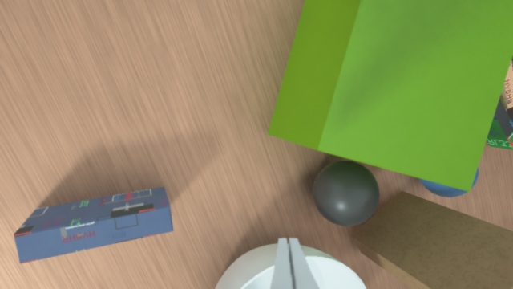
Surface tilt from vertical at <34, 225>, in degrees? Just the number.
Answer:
0
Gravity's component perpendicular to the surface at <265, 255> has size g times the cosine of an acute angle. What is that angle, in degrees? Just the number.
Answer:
80
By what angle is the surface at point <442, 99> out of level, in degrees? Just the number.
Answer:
0
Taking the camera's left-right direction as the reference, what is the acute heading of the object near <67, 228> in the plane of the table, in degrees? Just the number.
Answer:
5
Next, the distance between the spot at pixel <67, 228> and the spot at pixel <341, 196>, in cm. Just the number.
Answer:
15
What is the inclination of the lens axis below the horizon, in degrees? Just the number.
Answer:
69
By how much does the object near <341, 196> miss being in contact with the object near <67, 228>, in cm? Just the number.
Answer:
9
